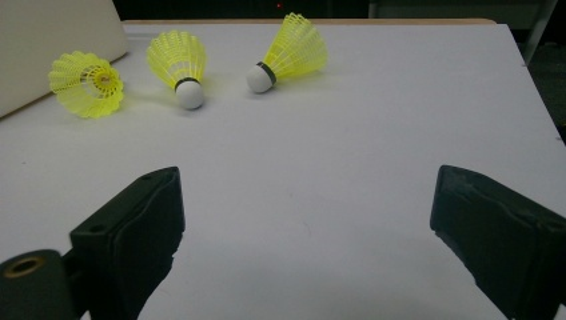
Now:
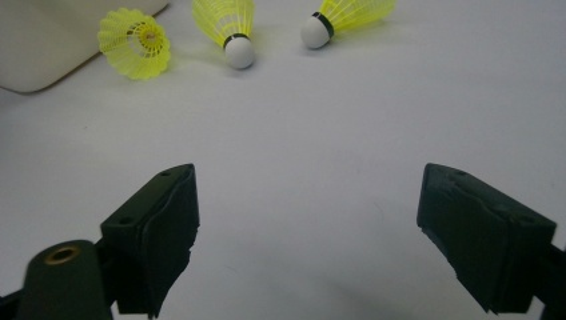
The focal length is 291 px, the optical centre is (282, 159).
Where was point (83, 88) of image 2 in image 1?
[28, 126]
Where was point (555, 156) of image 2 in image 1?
hidden
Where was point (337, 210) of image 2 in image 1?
[270, 228]
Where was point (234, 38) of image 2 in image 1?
[184, 81]
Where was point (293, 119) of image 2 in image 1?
[236, 152]
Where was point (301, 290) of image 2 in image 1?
[232, 303]
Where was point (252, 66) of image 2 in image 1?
[202, 106]
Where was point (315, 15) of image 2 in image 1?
[259, 64]
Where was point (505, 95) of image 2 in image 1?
[413, 130]
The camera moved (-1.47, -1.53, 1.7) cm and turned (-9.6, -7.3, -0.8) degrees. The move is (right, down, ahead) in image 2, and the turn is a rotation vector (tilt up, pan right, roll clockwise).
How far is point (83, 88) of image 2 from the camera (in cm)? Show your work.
In image 1: (28, 126)
Lens distortion: small
Corrected for the turn = (28, 126) rotated by (9.6, 7.3, 0.8) degrees = (81, 78)
Disparity in y = 78 - 88 = -10 px
Pixels from centre = 78 - 159 = -81 px
Depth = (focal length * move down - pixels from centre * move ahead) / disparity = (291 * (-1.53) - (-81) * 1.7) / (-10) = (-445.23 - (-137.7)) / (-10) = -307.53 / (-10) = 30.8 cm
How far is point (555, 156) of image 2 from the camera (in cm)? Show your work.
In image 1: hidden, so can't triangulate
Depth: about 15.3 cm
